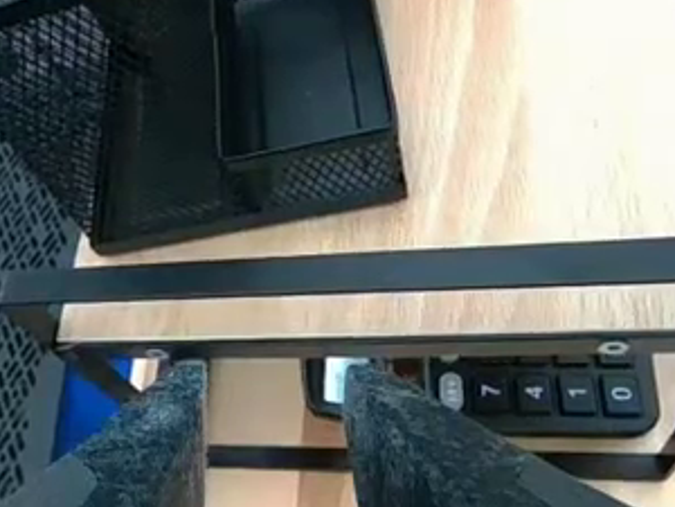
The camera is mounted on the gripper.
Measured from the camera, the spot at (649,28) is 24.5 cm away.
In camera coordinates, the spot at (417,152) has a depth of 23.6 cm.
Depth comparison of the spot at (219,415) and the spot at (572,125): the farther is the spot at (219,415).
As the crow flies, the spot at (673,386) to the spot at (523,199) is 16.0 cm.
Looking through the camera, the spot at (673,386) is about 33.4 cm away.
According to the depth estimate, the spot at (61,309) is 22.3 cm from the camera.
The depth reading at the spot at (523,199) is 22.1 cm.
